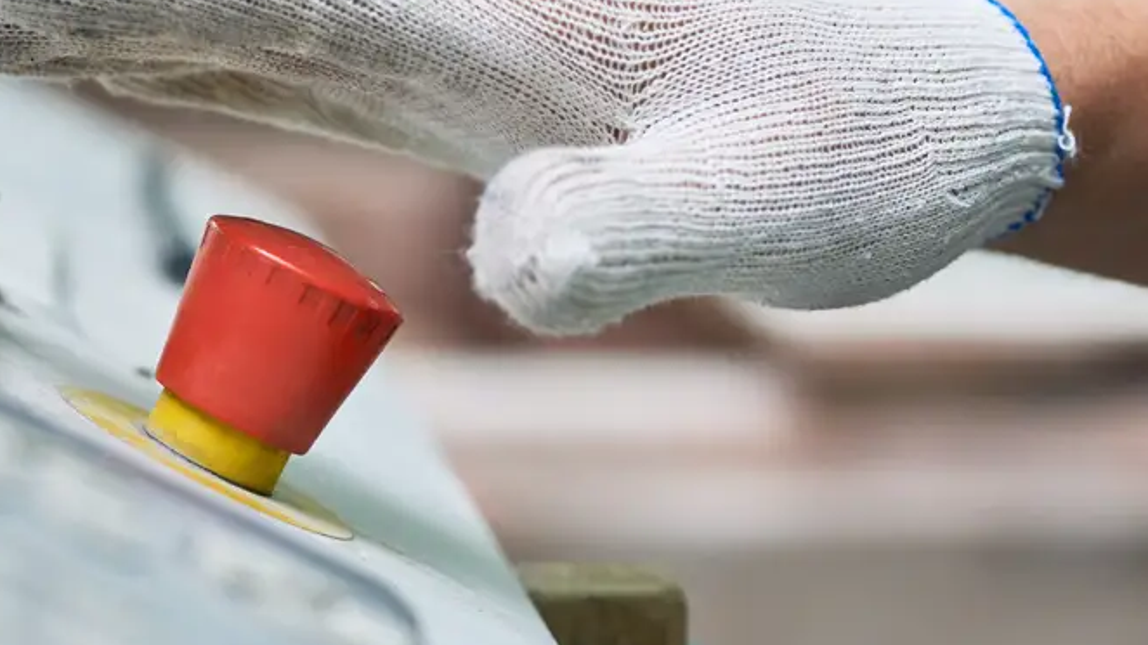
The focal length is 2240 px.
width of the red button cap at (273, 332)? 3.7 centimeters
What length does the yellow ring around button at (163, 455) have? 5.9 centimeters
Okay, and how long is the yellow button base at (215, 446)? 2.7 centimeters
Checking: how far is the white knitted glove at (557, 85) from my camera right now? 45.2 centimeters
